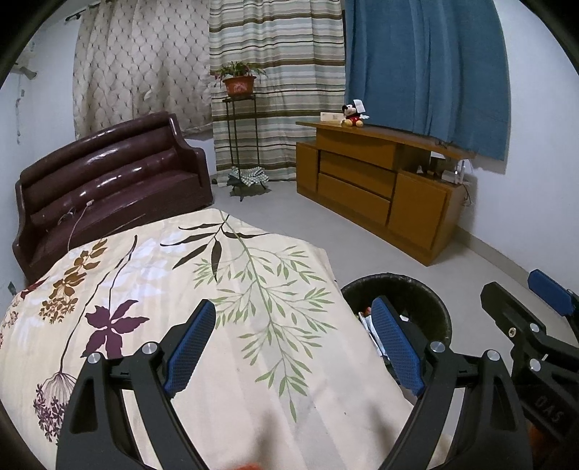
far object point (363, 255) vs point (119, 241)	point (363, 255)
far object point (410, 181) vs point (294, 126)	point (294, 126)
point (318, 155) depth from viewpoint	1.62 meters
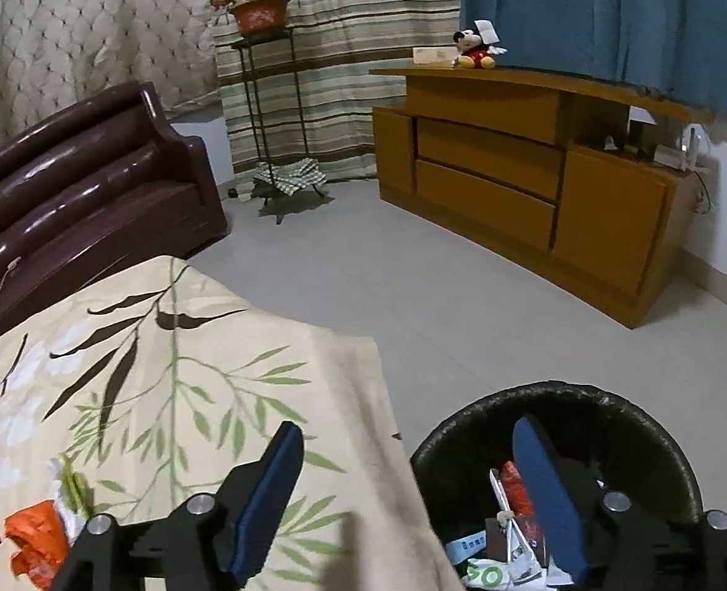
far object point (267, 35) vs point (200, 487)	point (267, 35)
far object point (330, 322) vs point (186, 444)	point (330, 322)
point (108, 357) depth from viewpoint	0.26 meters
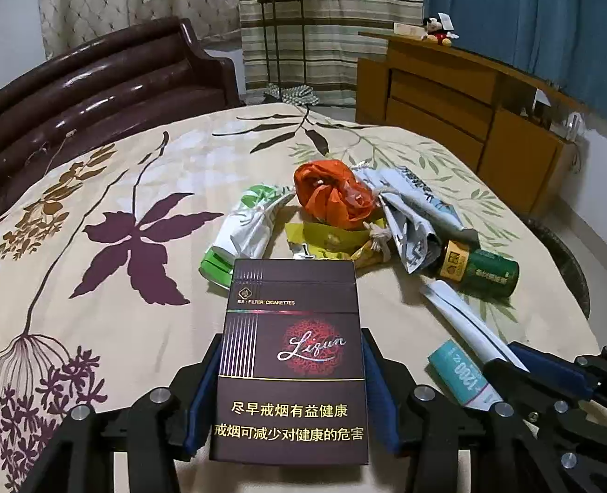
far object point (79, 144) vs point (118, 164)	point (79, 144)
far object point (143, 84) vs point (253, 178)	point (143, 84)
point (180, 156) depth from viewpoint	0.30 meters
